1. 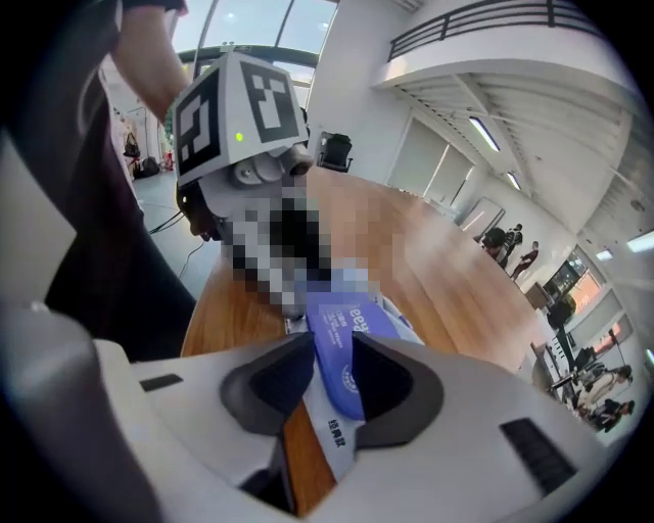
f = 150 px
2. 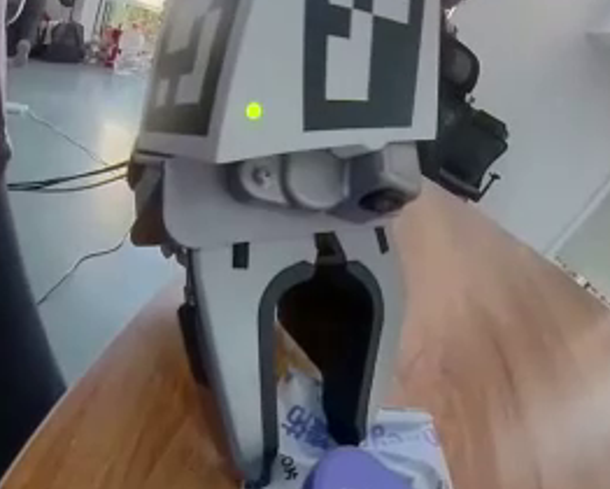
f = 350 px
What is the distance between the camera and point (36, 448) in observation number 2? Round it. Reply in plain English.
The camera sees point (36, 448) in observation number 2 at a depth of 0.11 m.
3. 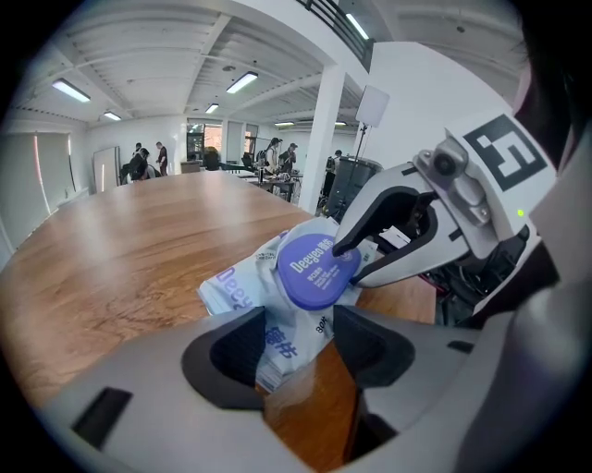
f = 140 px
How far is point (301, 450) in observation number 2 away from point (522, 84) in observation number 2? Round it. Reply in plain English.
As the crow flies, point (301, 450) in observation number 2 to point (522, 84) in observation number 2 is 4.00 m.
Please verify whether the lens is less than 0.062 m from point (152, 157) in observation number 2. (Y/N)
N
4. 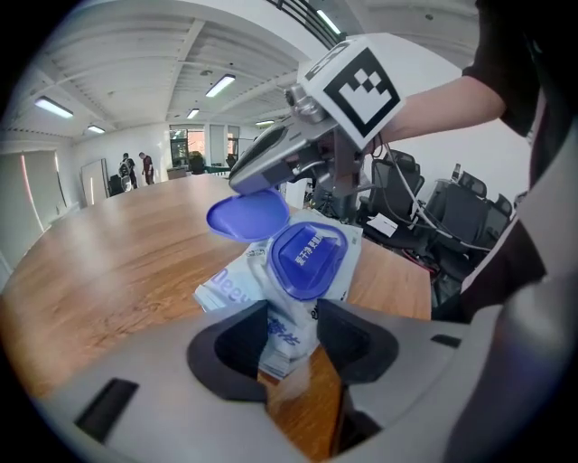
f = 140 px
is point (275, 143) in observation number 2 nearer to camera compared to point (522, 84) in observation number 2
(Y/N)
Y
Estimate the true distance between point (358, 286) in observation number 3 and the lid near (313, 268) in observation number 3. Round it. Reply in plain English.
A string stretched from point (358, 286) in observation number 3 to the lid near (313, 268) in observation number 3 would measure 0.05 m.
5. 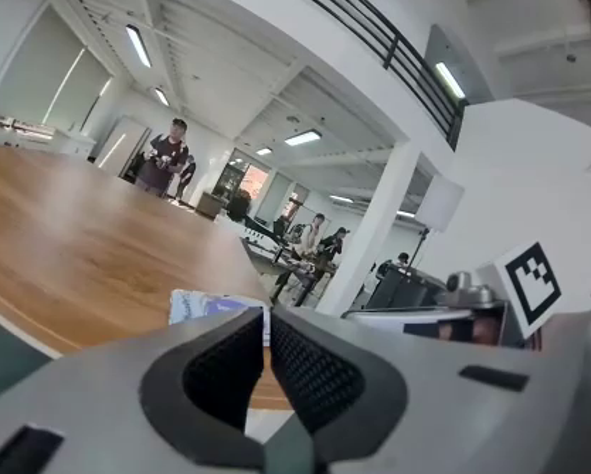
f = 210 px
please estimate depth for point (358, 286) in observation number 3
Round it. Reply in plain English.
The distance between the lens and point (358, 286) in observation number 3 is 0.12 m.
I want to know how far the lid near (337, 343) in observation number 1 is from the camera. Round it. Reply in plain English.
The range from the camera to the lid near (337, 343) in observation number 1 is 0.12 m.
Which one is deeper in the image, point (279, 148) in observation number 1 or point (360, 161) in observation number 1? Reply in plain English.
Between point (360, 161) in observation number 1 and point (279, 148) in observation number 1, the one lying at greater depth is point (360, 161) in observation number 1.
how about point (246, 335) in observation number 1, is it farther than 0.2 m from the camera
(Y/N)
N
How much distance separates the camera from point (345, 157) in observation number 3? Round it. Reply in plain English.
Seen from the camera, point (345, 157) in observation number 3 lies at a depth of 1.65 m.
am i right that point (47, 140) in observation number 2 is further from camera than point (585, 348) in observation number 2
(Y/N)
Y
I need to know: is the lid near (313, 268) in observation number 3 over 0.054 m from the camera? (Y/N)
Y
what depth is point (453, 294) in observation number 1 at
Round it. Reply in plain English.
Point (453, 294) in observation number 1 is at a depth of 0.25 m.
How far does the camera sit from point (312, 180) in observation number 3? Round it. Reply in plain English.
The distance between the lens and point (312, 180) in observation number 3 is 2.05 m.
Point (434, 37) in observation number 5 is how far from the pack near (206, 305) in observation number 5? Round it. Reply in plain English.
The real-world distance between the pack near (206, 305) in observation number 5 and point (434, 37) in observation number 5 is approximately 4.41 m.
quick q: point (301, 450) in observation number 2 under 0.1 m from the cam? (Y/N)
N
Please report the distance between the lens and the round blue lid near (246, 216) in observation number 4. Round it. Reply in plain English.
Seen from the camera, the round blue lid near (246, 216) in observation number 4 lies at a depth of 0.16 m.
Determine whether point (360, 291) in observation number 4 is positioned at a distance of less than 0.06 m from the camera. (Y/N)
N
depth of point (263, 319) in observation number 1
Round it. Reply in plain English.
Seen from the camera, point (263, 319) in observation number 1 lies at a depth of 0.14 m.
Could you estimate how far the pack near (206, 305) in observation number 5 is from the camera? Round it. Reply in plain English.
Relative to the camera, the pack near (206, 305) in observation number 5 sits at a depth of 0.34 m.
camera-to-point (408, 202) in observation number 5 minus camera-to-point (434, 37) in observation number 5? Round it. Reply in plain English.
The additional distance from the camera to point (408, 202) in observation number 5, beyond point (434, 37) in observation number 5, is 1.77 m.
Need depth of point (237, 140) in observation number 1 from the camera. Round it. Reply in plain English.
Along the camera's viewing axis, point (237, 140) in observation number 1 is 0.06 m out.
